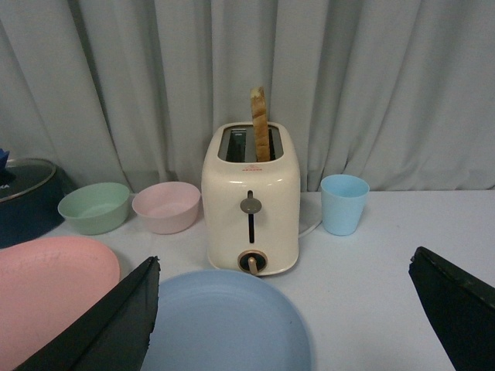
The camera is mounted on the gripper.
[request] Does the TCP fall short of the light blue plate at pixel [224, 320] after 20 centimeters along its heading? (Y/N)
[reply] N
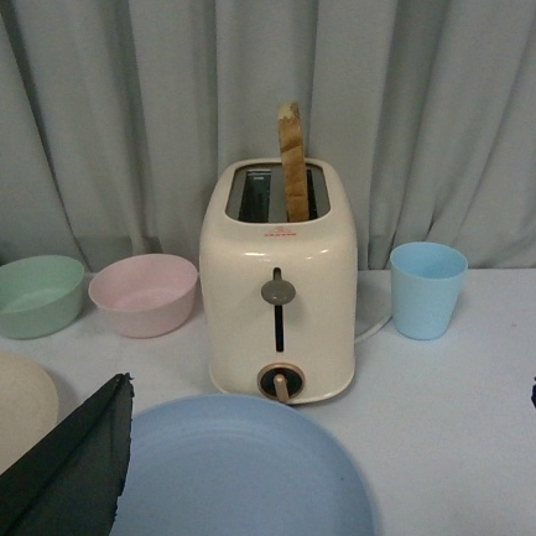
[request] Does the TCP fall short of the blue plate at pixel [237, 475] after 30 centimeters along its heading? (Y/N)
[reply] N
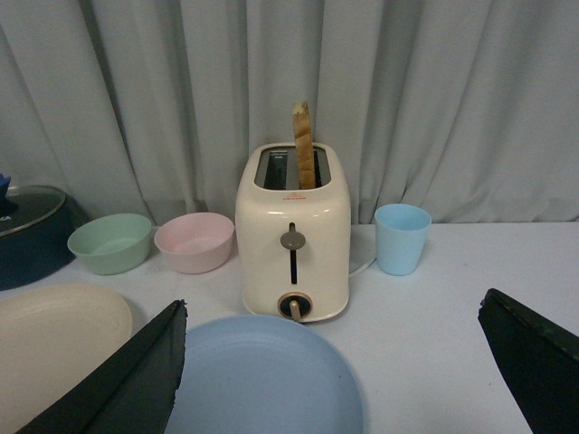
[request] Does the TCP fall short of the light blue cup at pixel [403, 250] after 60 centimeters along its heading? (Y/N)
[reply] N
